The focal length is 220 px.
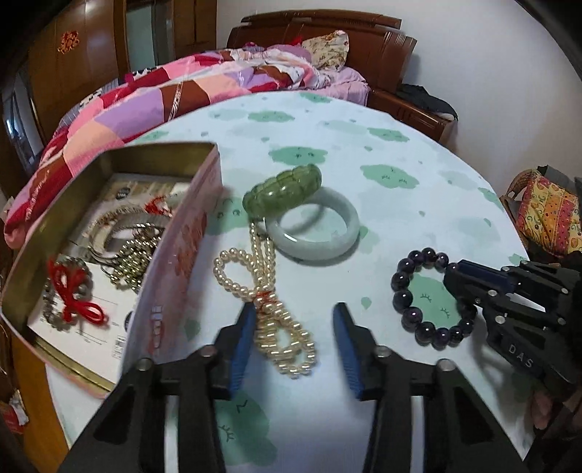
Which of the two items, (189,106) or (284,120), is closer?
(284,120)

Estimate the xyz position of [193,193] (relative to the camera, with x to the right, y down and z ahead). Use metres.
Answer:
(-0.064, -0.037, 0.131)

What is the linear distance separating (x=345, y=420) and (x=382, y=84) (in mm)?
1639

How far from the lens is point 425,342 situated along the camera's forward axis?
0.395ft

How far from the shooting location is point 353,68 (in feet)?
3.688

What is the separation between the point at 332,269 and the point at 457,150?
5.609 ft

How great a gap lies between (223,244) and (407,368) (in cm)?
14.2

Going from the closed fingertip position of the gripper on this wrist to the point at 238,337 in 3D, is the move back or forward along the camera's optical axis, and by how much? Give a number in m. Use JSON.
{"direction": "back", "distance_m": 0.041}

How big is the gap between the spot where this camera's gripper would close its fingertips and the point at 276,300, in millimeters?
12

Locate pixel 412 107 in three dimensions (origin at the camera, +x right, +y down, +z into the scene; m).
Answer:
(0.707, -0.853, 0.986)

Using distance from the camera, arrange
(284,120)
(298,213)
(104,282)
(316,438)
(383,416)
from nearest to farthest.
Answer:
(383,416) < (316,438) < (104,282) < (298,213) < (284,120)

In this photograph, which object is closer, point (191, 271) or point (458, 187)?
point (191, 271)

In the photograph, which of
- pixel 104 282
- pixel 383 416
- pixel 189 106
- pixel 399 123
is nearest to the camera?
pixel 383 416

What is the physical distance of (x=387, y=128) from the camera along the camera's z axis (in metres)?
0.304

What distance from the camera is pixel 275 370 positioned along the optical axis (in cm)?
11.1

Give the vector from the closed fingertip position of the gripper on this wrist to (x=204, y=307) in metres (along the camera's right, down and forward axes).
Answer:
(-0.056, 0.001, 0.000)

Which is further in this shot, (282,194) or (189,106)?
(189,106)

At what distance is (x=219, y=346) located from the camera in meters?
0.083

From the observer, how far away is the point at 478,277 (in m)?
0.133

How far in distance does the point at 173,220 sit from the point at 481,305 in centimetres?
20.6

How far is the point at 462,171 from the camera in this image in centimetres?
25.4

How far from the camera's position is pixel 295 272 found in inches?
5.96

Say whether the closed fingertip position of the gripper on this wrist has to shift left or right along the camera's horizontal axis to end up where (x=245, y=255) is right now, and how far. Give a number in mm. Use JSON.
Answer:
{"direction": "left", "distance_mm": 33}

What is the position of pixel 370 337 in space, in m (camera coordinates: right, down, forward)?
(0.033, 0.037, 0.088)

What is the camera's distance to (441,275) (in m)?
0.154

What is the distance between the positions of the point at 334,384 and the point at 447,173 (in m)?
0.303

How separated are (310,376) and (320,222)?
11.7 centimetres
